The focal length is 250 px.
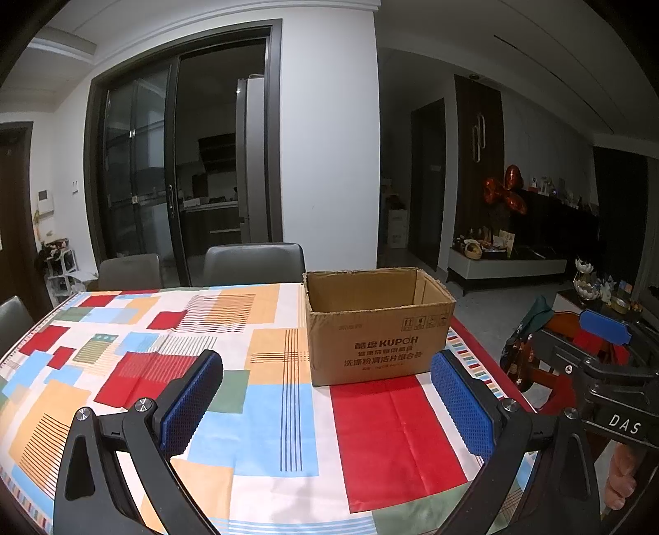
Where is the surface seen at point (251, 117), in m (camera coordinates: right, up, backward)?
(-0.498, 1.071, -1.368)

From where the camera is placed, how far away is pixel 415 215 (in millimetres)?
3379

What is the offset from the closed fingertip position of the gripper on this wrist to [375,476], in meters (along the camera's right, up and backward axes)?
(0.063, -0.215, -0.115)

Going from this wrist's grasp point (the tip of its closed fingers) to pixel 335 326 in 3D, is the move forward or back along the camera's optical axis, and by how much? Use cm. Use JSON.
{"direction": "forward", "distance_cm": 22.1}

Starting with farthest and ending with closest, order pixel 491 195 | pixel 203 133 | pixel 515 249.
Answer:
pixel 203 133
pixel 515 249
pixel 491 195

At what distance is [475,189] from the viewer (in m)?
2.206

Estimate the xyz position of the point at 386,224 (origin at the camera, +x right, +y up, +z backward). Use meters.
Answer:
(0.879, 0.818, -3.614)

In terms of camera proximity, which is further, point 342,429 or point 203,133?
point 203,133

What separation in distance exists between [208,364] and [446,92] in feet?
10.311

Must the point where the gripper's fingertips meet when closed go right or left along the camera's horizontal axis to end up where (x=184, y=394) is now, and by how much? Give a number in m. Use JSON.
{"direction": "left", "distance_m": 0.052}

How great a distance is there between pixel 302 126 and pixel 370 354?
135.5 cm

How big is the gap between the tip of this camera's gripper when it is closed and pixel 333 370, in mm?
282

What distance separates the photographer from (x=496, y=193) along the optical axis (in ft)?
6.920

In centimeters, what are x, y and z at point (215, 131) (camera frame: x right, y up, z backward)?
(-158.5, 212.1, -291.7)

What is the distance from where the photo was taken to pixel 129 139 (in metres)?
1.196

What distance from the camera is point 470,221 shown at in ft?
7.716

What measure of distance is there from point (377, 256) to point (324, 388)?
1319mm

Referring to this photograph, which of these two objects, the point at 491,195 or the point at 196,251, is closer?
the point at 491,195

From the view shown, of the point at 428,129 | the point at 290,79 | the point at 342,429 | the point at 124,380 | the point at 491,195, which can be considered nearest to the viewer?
the point at 342,429

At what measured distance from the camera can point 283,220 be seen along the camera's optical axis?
1.483 metres

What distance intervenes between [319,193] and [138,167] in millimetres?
1330

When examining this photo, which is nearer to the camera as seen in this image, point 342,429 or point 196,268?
point 342,429

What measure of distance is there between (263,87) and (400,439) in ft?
6.017

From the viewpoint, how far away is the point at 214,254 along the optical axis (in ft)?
2.776

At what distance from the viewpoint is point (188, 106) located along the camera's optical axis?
8.523 ft

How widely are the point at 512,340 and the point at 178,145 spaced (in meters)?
4.189

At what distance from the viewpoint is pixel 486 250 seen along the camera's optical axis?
6.903ft
